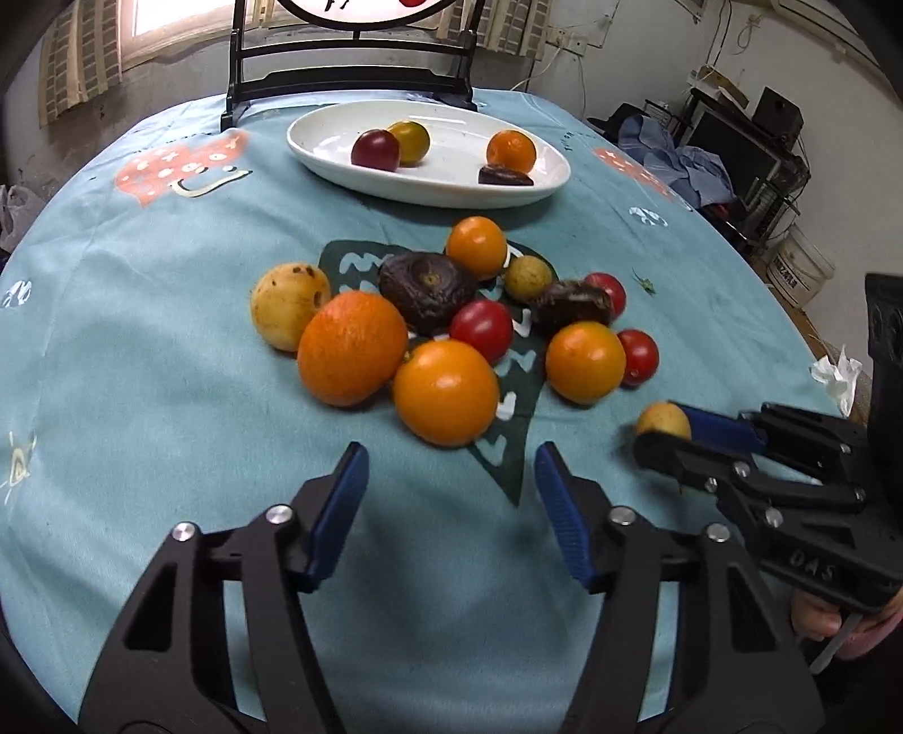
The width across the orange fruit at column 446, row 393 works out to 38 mm.
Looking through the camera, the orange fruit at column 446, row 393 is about 113 mm away.
